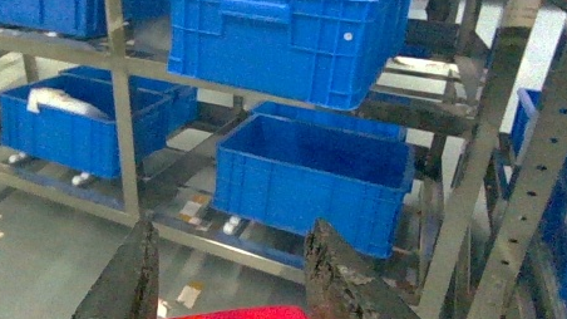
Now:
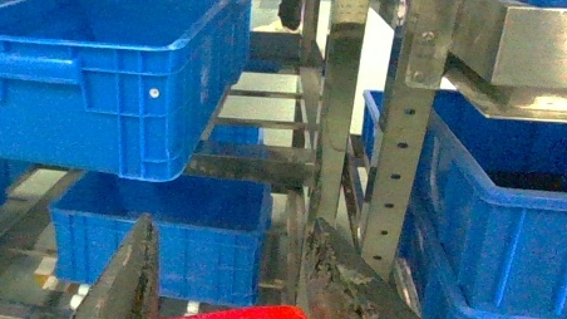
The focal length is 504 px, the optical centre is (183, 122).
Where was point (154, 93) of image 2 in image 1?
[348, 36]
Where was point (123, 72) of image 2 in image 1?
[325, 17]
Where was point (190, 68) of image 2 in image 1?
[374, 24]
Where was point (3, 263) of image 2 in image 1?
[162, 192]
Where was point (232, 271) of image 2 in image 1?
[371, 222]
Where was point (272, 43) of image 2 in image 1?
[427, 31]
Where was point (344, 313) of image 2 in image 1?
on the gripper
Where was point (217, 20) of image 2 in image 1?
out of view
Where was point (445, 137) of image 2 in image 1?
out of view
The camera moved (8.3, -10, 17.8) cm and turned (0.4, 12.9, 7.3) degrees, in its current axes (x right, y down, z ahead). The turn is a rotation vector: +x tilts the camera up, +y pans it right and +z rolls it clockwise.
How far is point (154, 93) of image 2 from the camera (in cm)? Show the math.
In image 1: (348, 36)
Lens distortion: small
Without the rotation = (348, 36) rotated by (-0.4, -12.9, -7.3) degrees = (218, 31)
Shift in x = 218 - 154 = 64 px
Pixels from centre = 218 - 183 = 35 px
Depth = (focal length * move right - pixels from centre * move ahead) / shift = (504 * 8.3 - 35 * 17.8) / 64 = (4183.2 - 623) / 64 = 3560.2 / 64 = 55.6 cm
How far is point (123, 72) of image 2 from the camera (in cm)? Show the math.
In image 1: (325, 17)
Lens distortion: small
Without the rotation = (325, 17) rotated by (-0.4, -12.9, -7.3) degrees = (195, 15)
Shift in x = 195 - 123 = 72 px
Pixels from centre = 195 - 183 = 12 px
Depth = (focal length * move right - pixels from centre * move ahead) / shift = (504 * 8.3 - 12 * 17.8) / 72 = (4183.2 - 213.6) / 72 = 3969.6 / 72 = 55.1 cm
